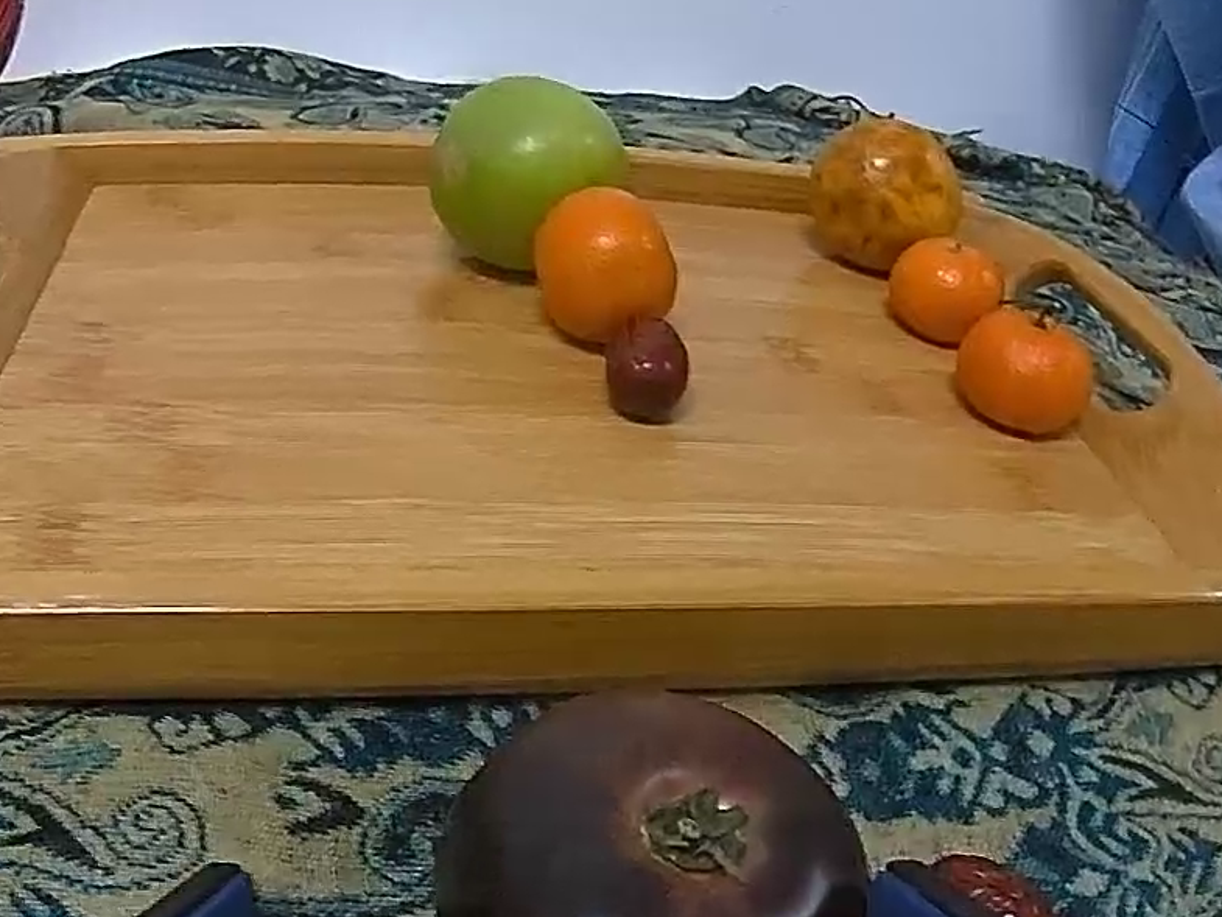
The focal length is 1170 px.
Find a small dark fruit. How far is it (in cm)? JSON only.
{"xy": [649, 357], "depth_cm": 28.0}
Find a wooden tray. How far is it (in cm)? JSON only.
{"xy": [226, 433], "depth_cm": 26.2}
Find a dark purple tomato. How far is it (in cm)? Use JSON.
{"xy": [649, 877], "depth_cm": 13.6}
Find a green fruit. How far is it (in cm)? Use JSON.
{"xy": [519, 145], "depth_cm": 31.1}
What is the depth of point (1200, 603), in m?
0.234
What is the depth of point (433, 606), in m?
0.198
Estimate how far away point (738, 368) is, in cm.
31.9
